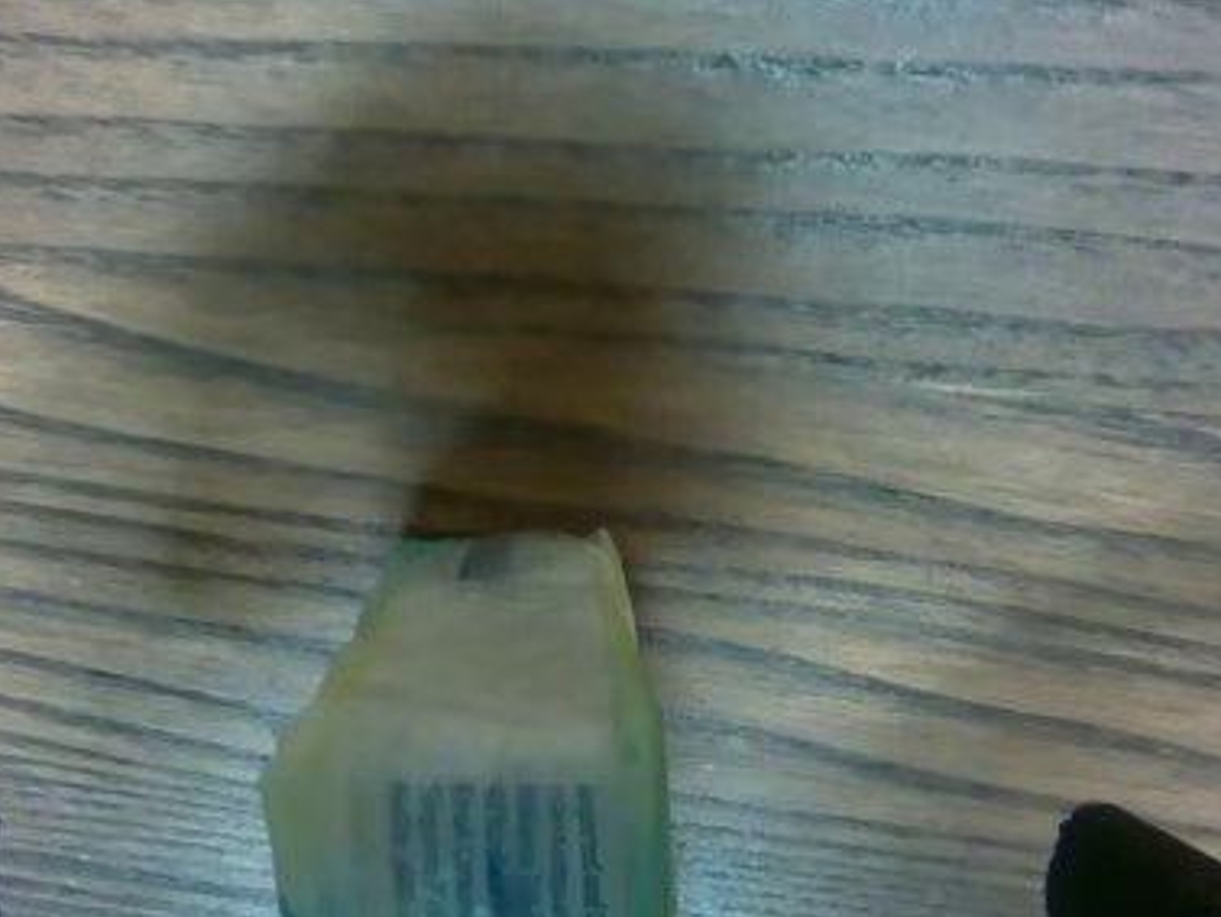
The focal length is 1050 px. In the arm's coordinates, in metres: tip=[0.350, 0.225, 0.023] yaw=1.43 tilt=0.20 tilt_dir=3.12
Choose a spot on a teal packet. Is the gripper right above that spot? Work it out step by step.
Teal packet: at (467, 769)
Going straight down, the gripper lands at: (545, 854)
Offset right in the image ≈ -0.007 m
Offset up in the image ≈ 0.012 m
Image right, in the arm's axes = (cos(yaw), sin(yaw)) = (cos(1.43), sin(1.43)) = (0.140, 0.990)
Image up, in the arm's axes = (-sin(yaw), cos(yaw)) = (-0.990, 0.140)
Move = offset right * image right + offset up * image up = -0.007 * (0.140, 0.990) + 0.012 * (-0.990, 0.140) = (-0.013, -0.005) m
Goal = tip + move = (0.350, 0.225) + (-0.013, -0.005) = (0.337, 0.220) m
Length of the move = sqrt((-0.013)^2 + (-0.005)^2) = 0.014 m
Lined up (within 0.02 m)? 0.014 < 0.02, so yes
